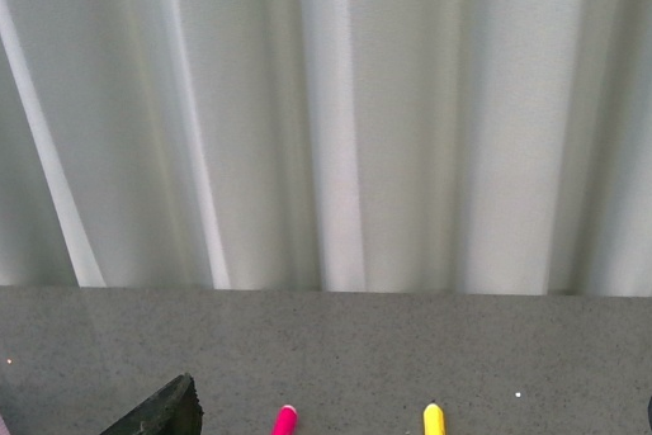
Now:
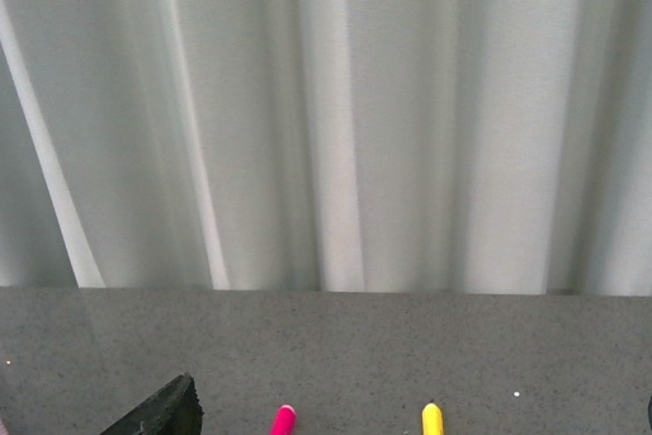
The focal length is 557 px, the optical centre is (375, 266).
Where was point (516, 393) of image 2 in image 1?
[518, 394]
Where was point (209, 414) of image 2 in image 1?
[211, 413]
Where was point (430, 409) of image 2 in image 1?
[432, 409]
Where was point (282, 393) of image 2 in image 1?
[283, 393]
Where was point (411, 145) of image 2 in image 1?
[413, 145]
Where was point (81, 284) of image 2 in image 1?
[82, 283]
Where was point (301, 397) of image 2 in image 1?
[302, 397]
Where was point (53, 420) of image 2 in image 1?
[54, 419]
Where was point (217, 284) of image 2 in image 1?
[218, 284]
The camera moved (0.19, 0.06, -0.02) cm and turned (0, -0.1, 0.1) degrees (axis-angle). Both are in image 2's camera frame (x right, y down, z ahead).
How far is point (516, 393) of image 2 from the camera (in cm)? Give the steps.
In image 1: (518, 394)
Lens distortion: small
With the camera's turn undone = (518, 394) rotated by (0, 0.1, -0.1) degrees = (519, 394)
Parallax in x = 519 - 516 = 3 px, too small to triangulate
Depth: about 49.0 cm
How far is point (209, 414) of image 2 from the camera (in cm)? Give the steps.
In image 1: (211, 413)
Lens distortion: small
With the camera's turn undone = (211, 413) rotated by (0, 0.1, -0.1) degrees = (212, 413)
Parallax in x = 212 - 209 = 3 px, too small to triangulate
Depth: about 47.9 cm
